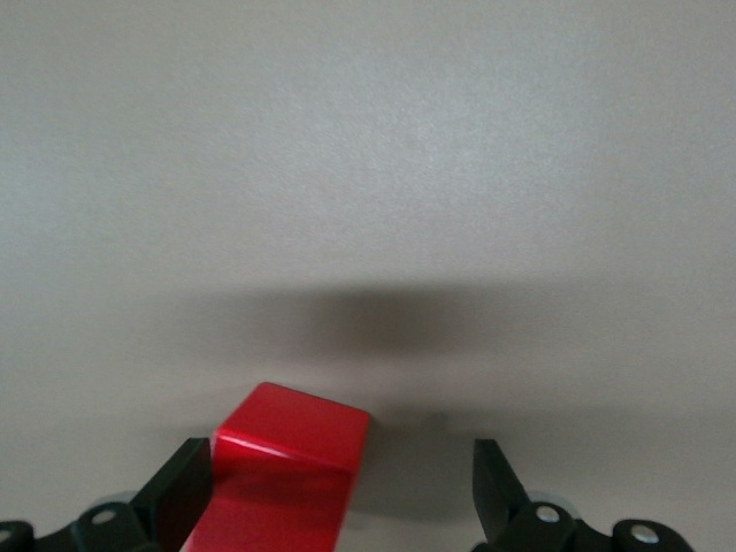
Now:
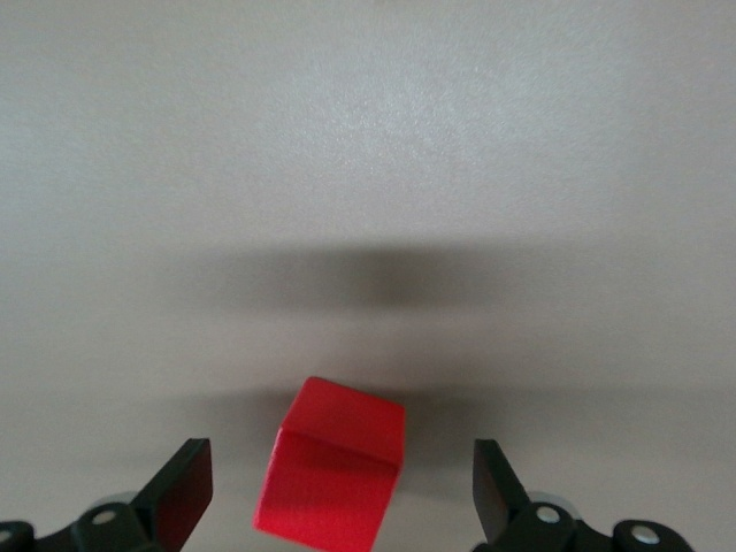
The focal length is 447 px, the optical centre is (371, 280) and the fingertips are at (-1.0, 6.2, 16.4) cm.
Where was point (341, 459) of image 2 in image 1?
[288, 466]
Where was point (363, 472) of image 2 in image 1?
[314, 480]
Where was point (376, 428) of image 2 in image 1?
[333, 433]
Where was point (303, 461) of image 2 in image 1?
[243, 470]
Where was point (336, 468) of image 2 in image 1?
[282, 477]
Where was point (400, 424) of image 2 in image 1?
[363, 430]
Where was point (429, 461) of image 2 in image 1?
[410, 480]
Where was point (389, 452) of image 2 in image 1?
[343, 458]
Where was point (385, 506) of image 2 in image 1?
[342, 513]
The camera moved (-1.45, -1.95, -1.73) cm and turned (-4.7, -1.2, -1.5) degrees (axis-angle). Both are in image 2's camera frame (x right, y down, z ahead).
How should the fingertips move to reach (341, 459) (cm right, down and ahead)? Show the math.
Match in image 1: (288, 466)
Lens distortion: small
With the camera's turn undone = (288, 466) rotated by (4.7, 1.2, 1.5) degrees = (296, 422)
Shift in x = 296 - 341 = -45 px
Pixels from centre = 296 - 371 = -75 px
Depth = (focal length * move right - pixels from centre * move ahead) / shift = (447 * (-1.45) - (-75) * (-1.73)) / (-45) = (-648.15 - 129.75) / (-45) = -777.9 / (-45) = 17.3 cm
Right of the camera = (x - centre x) * depth / focal length = (341 - 371) * 17.3 / 447 = -1.2 cm
Down from the camera = (y - centre y) * depth / focal length = (459 - 280) * 17.3 / 447 = 6.9 cm
Offset = (right, down, depth) - fingertips = (-1.2, 6.9, 17.3) - (-1.0, 6.2, 16.4) = (-0.2, 0.7, 0.9) cm
Between the fingers? maybe
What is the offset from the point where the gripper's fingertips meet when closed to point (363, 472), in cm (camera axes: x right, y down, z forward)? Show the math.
Match in image 1: (314, 480)
Lens distortion: small
With the camera's turn undone = (314, 480) rotated by (4.7, 1.2, 1.5) degrees = (321, 436)
Shift in x = 321 - 363 = -42 px
Pixels from centre = 321 - 371 = -50 px
Depth = (focal length * move right - pixels from centre * move ahead) / shift = (447 * (-1.45) - (-50) * (-1.73)) / (-42) = (-648.15 - 86.5) / (-42) = -734.65 / (-42) = 17.5 cm
Right of the camera = (x - centre x) * depth / focal length = (363 - 371) * 17.5 / 447 = -0.3 cm
Down from the camera = (y - centre y) * depth / focal length = (472 - 280) * 17.5 / 447 = 7.5 cm
Offset = (right, down, depth) - fingertips = (-0.3, 7.5, 17.5) - (-1.0, 6.2, 16.4) = (0.7, 1.3, 1.1) cm
Between the fingers? maybe
